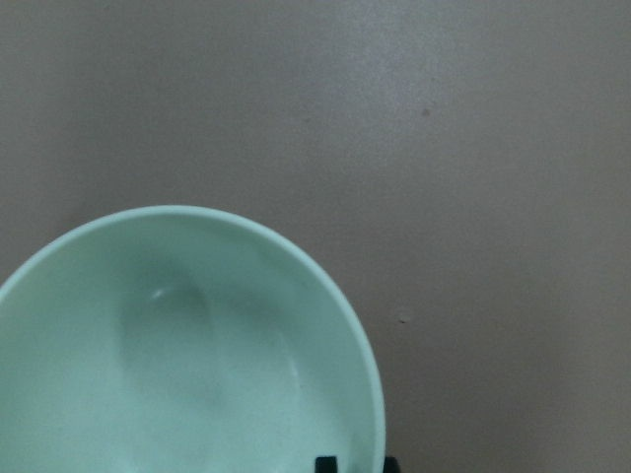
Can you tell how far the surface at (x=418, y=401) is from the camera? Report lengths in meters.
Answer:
Maybe 0.188 m.
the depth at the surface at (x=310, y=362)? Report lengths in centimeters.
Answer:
That's 18.9 cm.
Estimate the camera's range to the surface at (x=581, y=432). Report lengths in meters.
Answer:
Depth: 0.187 m.
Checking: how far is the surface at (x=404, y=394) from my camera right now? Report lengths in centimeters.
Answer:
Around 18.9 cm.
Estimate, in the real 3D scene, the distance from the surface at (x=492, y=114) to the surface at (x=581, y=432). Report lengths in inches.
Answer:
Close to 5.5 in.
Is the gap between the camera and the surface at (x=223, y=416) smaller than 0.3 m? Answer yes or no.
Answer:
yes
